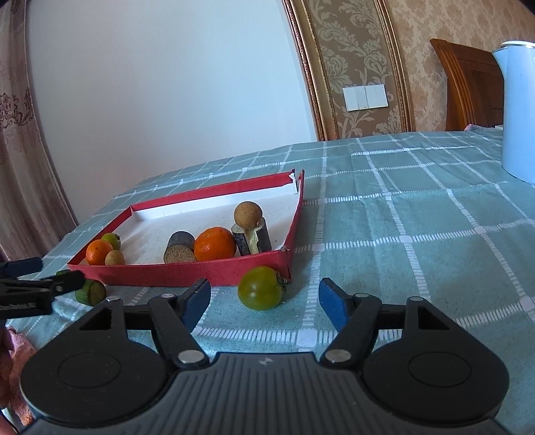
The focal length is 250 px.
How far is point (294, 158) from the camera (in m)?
0.547
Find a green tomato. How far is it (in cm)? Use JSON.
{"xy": [260, 289], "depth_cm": 17.4}
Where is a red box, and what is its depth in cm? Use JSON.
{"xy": [145, 227], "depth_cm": 39.4}
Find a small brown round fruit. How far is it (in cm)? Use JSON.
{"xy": [247, 213], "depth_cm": 22.7}
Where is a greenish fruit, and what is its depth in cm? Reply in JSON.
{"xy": [114, 239], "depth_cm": 32.6}
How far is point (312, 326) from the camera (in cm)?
16.1
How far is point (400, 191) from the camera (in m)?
0.298
